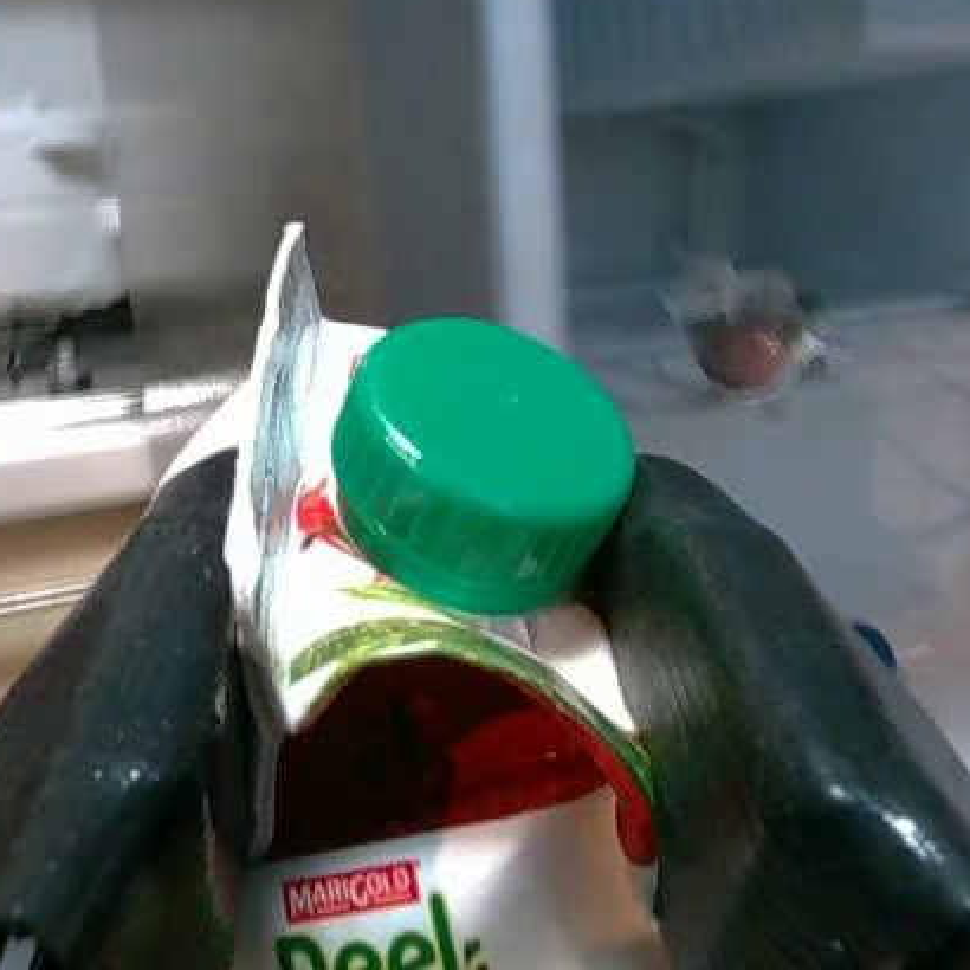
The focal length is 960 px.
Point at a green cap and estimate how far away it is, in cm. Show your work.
Pixel: (481, 450)
Endpoints: (347, 402), (605, 531)
Apparent size = √((605 − 347)² + (531 − 402)²) = 288 px
Actual size ≈ 2.4 cm
Distance = focal length × actual size / apparent size = 960 × 2.4 / 288 = 8.0 cm
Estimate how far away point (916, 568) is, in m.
0.480
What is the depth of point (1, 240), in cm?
85.2
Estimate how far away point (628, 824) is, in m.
0.077
